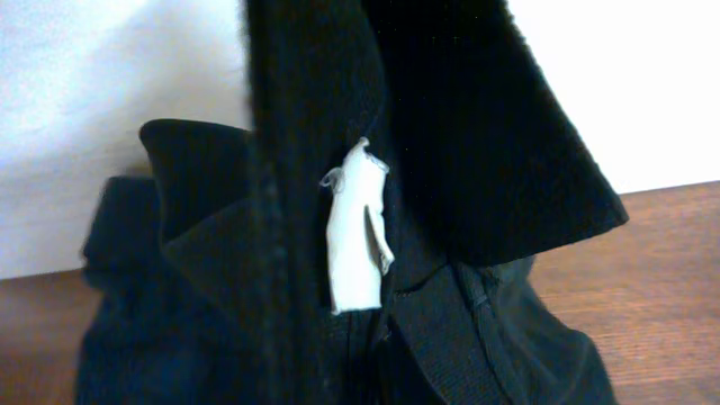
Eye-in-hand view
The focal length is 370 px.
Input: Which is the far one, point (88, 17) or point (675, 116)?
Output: point (675, 116)
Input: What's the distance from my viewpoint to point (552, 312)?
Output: roughly 281 millimeters
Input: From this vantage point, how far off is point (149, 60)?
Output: roughly 189 millimeters
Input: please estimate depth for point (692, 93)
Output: roughly 241 millimeters
